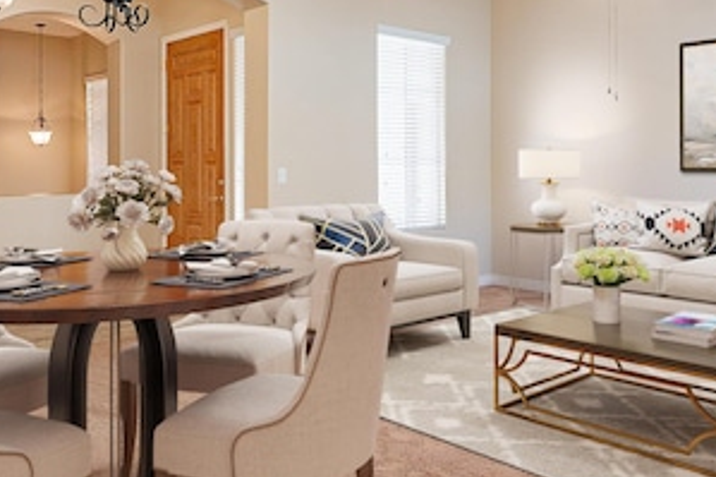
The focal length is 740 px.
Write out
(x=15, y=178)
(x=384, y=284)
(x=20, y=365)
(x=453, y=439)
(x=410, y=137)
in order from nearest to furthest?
(x=384, y=284)
(x=20, y=365)
(x=453, y=439)
(x=410, y=137)
(x=15, y=178)

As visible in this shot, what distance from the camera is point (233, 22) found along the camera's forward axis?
623cm

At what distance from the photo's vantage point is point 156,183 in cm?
257

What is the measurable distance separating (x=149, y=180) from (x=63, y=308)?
0.77m

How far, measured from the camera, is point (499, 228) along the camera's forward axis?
7.12m

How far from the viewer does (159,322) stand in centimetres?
236

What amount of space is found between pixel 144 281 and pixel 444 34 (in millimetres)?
4897

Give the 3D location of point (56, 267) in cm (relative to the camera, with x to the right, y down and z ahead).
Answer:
(-106, 9, 270)

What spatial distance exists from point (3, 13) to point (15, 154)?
318cm

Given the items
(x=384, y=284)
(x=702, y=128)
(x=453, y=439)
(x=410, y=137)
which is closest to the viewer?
(x=384, y=284)

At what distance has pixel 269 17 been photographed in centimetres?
525

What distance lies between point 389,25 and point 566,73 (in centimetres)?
163

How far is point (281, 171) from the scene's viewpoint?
215 inches

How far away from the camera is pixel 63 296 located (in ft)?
6.71

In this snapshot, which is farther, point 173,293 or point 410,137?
point 410,137

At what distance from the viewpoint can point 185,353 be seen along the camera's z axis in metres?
2.74

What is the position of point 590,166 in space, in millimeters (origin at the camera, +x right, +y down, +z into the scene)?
(2018, -632, 6224)

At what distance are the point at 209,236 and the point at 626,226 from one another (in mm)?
3556

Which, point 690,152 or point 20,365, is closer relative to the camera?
point 20,365

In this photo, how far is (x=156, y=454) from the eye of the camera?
2.01 metres

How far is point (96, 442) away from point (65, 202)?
3945 millimetres

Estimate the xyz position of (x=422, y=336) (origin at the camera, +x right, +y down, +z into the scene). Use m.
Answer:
(0.45, 0.65, 5.05)
